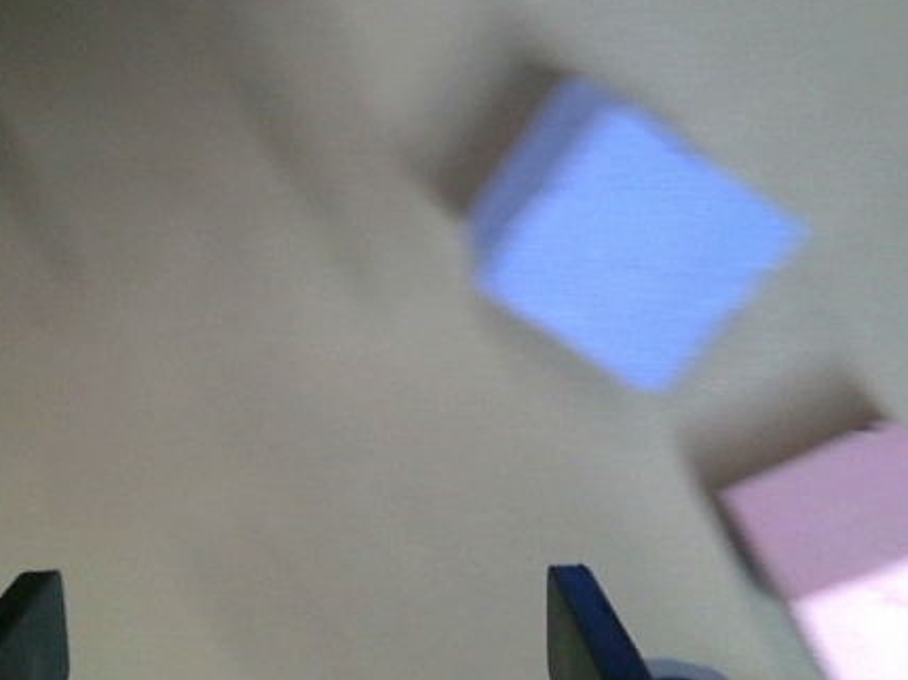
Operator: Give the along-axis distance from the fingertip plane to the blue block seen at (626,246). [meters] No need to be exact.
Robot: Approx. 0.05 meters
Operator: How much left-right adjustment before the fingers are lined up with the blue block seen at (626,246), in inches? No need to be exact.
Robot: 3 inches to the right
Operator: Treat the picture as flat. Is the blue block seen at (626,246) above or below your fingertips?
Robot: Above
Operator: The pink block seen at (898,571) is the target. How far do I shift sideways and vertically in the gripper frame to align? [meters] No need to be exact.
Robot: 0.17 meters to the right, 0.03 meters down
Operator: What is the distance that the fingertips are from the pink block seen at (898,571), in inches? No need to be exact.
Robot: Approx. 7 inches
